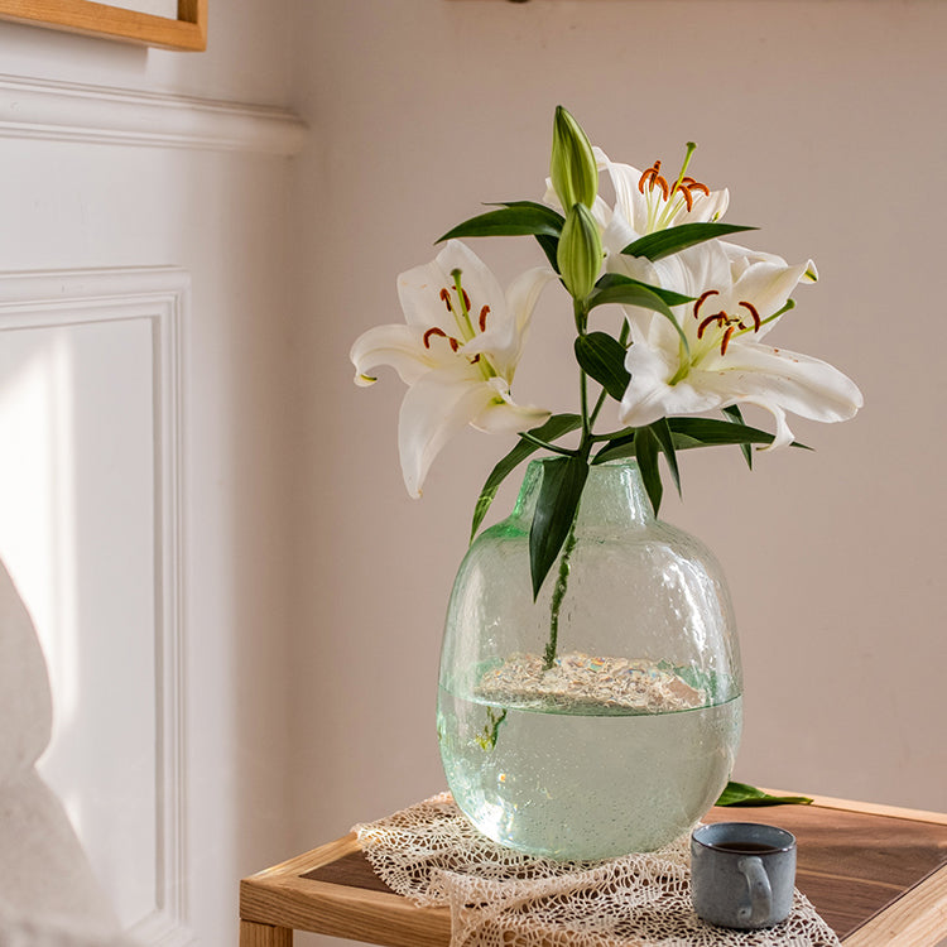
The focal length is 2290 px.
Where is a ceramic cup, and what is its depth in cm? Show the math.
Location: (743, 874)
Edge pixels: (696, 828), (786, 917)
Apparent size = √((786 − 696)² + (917 − 828)²) = 127 px
Actual size ≈ 7.8 cm
Distance = focal length × actual size / apparent size = 2290 × 7.8 / 127 = 140.6 cm
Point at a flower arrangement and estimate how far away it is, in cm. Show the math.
Location: (628, 365)
Edge pixels: (355, 376), (813, 282)
Apparent size = √((813 − 355)² + (376 − 282)²) = 468 px
Actual size ≈ 30.1 cm
Distance = focal length × actual size / apparent size = 2290 × 30.1 / 468 = 147.3 cm
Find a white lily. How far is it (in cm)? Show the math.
Location: (453, 354)
Edge pixels: (413, 495), (479, 258)
Apparent size = √((479 − 413)² + (495 − 258)²) = 246 px
Actual size ≈ 16.0 cm
Distance = focal length × actual size / apparent size = 2290 × 16.0 / 246 = 148.9 cm
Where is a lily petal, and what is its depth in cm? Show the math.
Location: (786, 381)
Edge pixels: (706, 361), (864, 402)
Apparent size = √((864 − 706)² + (402 − 361)²) = 163 px
Actual size ≈ 10.4 cm
Distance = focal length × actual size / apparent size = 2290 × 10.4 / 163 = 146.1 cm
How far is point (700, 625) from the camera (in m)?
1.497
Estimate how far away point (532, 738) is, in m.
1.483
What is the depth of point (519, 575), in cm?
149.9
